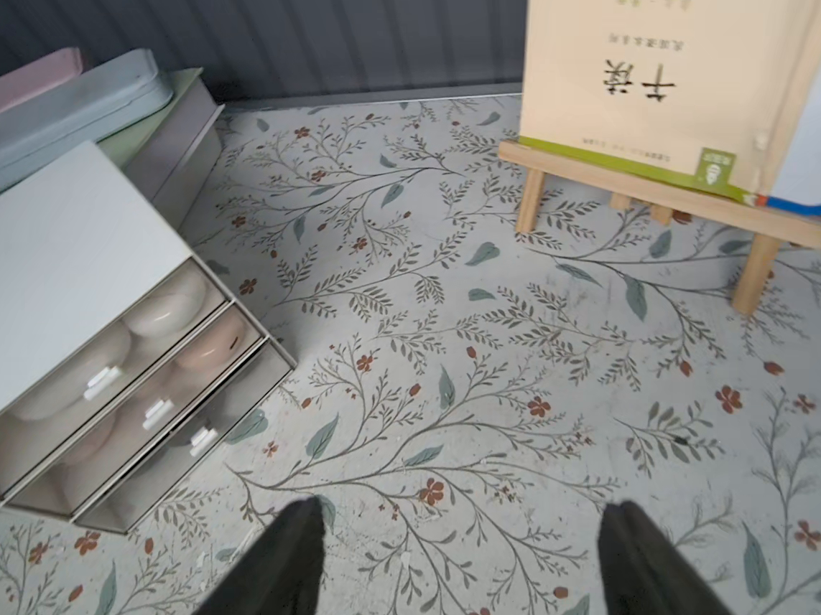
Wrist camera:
> I need to know whether the pulled-out bottom drawer located at column 168, row 470 is less than 60 cm from the hand's fingertips.
yes
> How far ahead of the fingertips is the wooden easel located at column 776, row 225, measured along the gripper's pointing direction? [cm] Round it.
around 21 cm
> Is the wooden easel located at column 776, row 225 on the gripper's right or left side?
right
